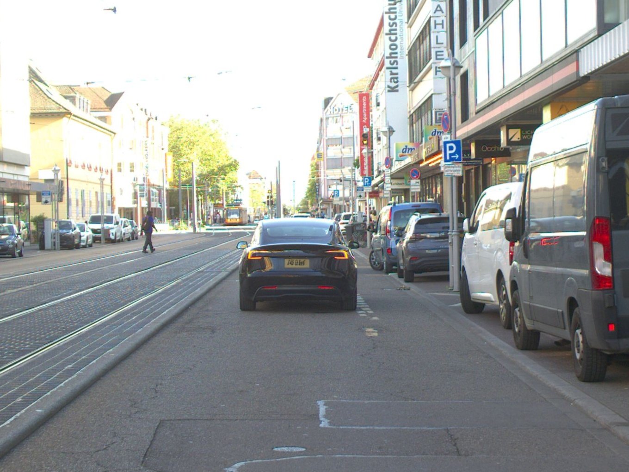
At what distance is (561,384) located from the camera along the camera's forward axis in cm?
1408

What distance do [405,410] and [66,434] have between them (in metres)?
2.80

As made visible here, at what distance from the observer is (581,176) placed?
13.3m

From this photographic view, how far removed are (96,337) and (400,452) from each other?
8471mm

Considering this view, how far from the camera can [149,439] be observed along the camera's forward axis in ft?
35.1

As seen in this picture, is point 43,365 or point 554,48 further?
point 554,48

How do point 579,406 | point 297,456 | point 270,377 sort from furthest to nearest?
1. point 270,377
2. point 579,406
3. point 297,456

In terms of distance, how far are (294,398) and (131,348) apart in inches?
169

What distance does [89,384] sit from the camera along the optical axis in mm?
13330

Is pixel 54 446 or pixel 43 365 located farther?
pixel 43 365

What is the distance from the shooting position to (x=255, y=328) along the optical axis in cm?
2065

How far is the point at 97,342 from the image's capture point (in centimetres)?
1759

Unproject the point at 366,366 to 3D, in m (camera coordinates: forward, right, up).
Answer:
(15.57, 0.51, -1.28)

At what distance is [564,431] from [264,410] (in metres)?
2.40

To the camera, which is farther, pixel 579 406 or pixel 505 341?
pixel 505 341

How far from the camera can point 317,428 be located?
11266mm

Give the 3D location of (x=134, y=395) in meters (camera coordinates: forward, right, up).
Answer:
(13.23, -1.51, -1.33)

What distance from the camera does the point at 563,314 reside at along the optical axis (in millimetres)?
15097

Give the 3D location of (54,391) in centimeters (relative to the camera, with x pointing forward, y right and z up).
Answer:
(1272, -209, -124)

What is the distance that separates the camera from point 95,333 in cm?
1939

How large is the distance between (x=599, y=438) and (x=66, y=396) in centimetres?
420

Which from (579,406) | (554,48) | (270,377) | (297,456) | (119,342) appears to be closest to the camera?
(297,456)

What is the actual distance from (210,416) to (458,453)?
2403 millimetres
